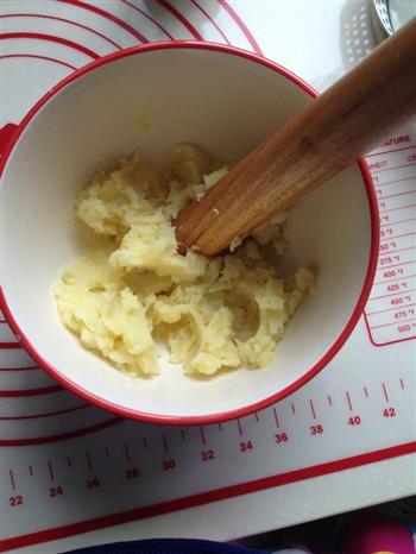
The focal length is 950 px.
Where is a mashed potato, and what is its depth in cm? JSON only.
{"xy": [168, 281], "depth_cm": 46.7}
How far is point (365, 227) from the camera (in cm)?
42.1
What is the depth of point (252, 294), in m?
0.462
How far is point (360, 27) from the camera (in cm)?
51.7
